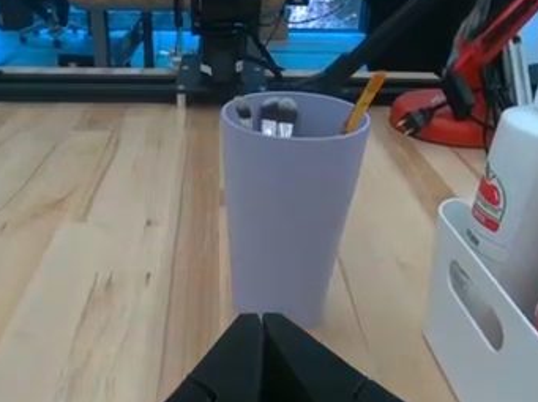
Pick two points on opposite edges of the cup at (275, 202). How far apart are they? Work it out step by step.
Physical size ≈ 6.6 cm
Opposite edges: (226, 191), (346, 218)
Apparent size = √((346 − 226)² + (218 − 191)²) = 123 px
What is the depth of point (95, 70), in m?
0.840
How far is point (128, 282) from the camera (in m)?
0.359
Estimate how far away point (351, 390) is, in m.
0.071
